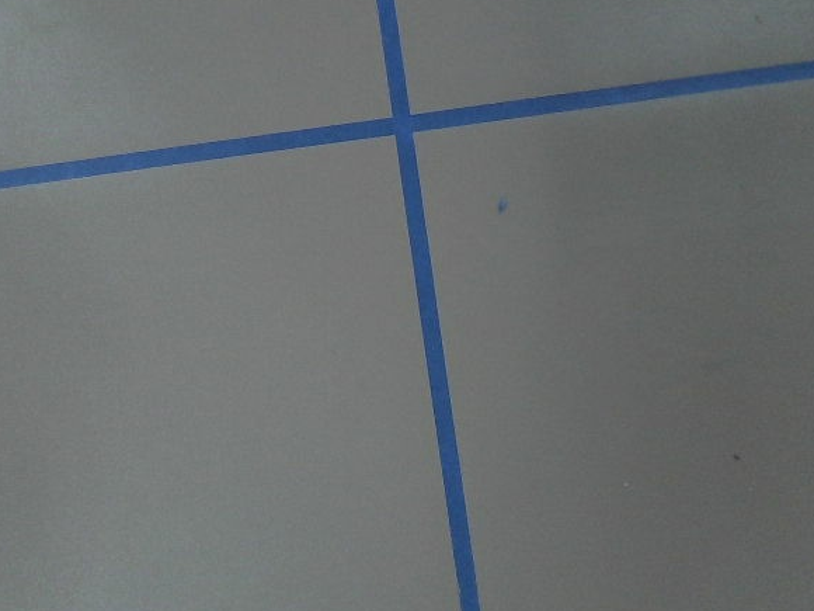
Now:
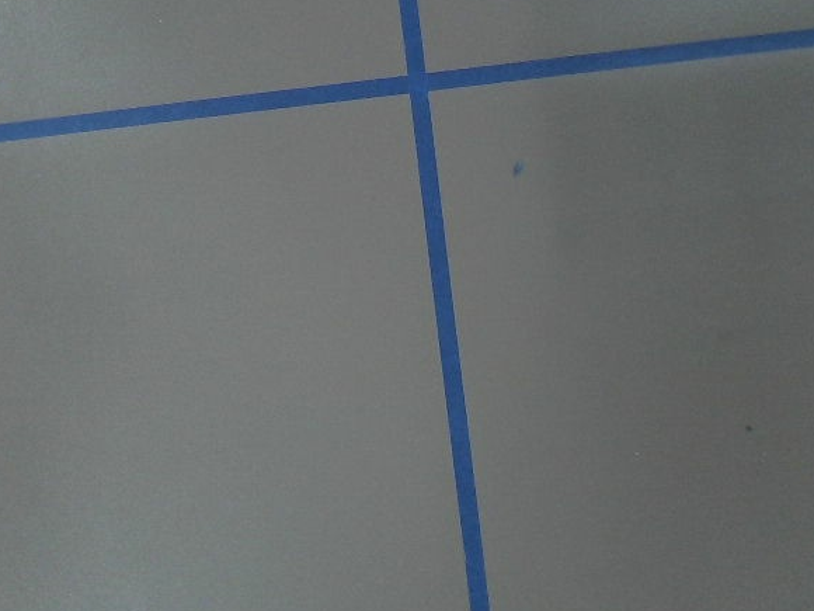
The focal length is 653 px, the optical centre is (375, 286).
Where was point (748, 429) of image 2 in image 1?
[735, 457]
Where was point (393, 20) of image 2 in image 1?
[378, 64]
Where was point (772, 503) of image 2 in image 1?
[761, 531]
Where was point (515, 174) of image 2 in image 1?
[500, 211]
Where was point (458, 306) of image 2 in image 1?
[446, 342]
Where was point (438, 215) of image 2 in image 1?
[425, 253]
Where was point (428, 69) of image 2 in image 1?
[413, 111]
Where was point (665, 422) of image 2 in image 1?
[654, 452]
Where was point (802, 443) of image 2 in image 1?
[788, 470]
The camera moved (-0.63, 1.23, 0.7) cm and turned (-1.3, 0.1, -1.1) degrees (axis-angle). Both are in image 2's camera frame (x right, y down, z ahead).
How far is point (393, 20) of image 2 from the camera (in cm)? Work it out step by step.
Same point in image 1: (378, 64)
Lens distortion: small
Corrected for the turn = (378, 64) rotated by (1.3, -0.1, 1.1) degrees = (381, 47)
Disparity in y = 47 - 20 = 27 px
Pixels from centre = 47 - 286 = -239 px
Depth = (focal length * move down - pixels from centre * move ahead) / disparity = (653 * 1.23 - (-239) * 0.7) / 27 = (803.19 - (-167.3)) / 27 = 970.49 / 27 = 35.9 cm
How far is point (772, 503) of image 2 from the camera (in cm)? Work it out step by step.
Same point in image 1: (761, 531)
Lens distortion: small
Corrected for the turn = (761, 531) rotated by (1.3, -0.1, 1.1) degrees = (752, 521)
Disparity in x = 752 - 772 = -20 px
Pixels from centre = 752 - 375 = 377 px
Depth = (focal length * move right - pixels from centre * move ahead) / disparity = (653 * (-0.63) - 377 * 0.7) / (-20) = (-411.39 - 263.9) / (-20) = -675.29 / (-20) = 33.8 cm
